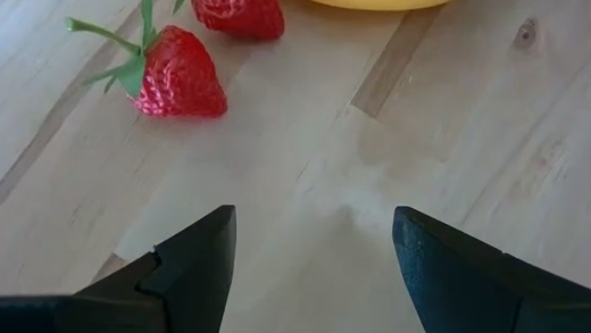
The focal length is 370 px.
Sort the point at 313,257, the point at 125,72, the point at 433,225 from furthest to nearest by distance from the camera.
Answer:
the point at 313,257, the point at 125,72, the point at 433,225

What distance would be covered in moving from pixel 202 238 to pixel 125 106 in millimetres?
83

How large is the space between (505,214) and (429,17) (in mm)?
85

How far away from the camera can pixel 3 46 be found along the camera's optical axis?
137 mm

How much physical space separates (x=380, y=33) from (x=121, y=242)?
0.130m

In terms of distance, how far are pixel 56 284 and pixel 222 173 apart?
0.071 metres

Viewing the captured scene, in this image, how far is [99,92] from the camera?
13.8 centimetres

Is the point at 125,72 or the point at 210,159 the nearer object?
the point at 125,72

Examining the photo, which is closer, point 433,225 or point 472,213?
point 433,225

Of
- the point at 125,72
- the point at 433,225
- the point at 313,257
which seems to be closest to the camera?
the point at 433,225

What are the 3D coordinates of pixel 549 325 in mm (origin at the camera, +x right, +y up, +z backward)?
(36, -23, -54)

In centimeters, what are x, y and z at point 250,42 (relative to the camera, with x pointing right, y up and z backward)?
(-1.8, 5.0, -14.5)

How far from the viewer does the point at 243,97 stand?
0.143 metres

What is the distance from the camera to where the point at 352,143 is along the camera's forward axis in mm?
144

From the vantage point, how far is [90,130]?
0.136 meters

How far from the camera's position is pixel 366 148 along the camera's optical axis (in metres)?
0.144

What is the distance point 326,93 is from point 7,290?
0.451ft

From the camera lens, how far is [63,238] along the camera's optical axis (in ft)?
0.430

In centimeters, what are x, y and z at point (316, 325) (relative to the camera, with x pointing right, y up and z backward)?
(0.7, -5.8, -13.5)

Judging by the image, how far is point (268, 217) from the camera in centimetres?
13.8

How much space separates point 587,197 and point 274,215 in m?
0.125

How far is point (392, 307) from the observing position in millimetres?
138
